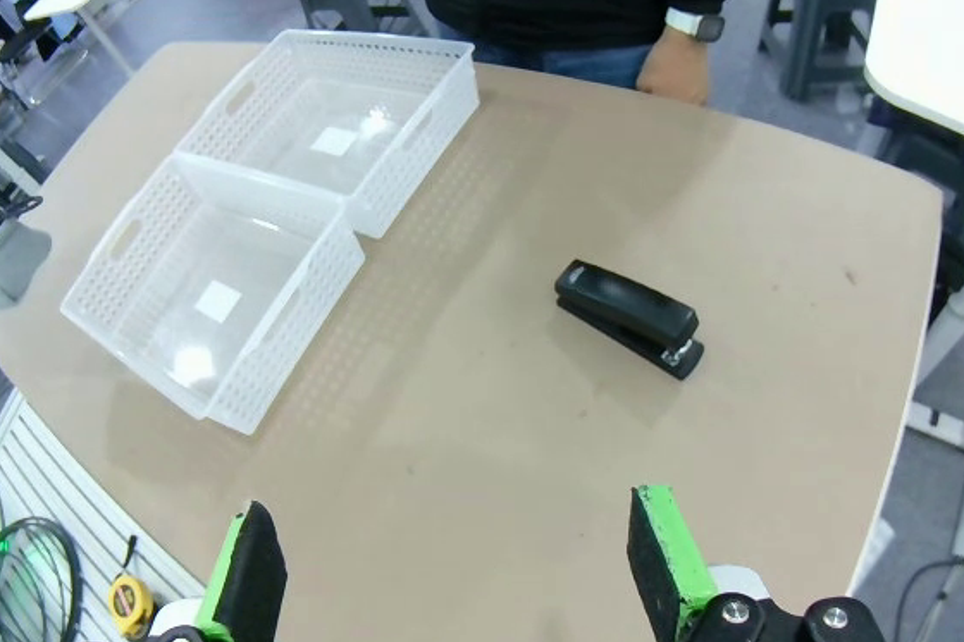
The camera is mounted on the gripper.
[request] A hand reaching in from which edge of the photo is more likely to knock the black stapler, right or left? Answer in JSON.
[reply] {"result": "right"}
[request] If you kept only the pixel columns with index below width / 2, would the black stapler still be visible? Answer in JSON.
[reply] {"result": "no"}
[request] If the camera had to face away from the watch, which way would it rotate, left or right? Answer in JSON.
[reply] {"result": "left"}
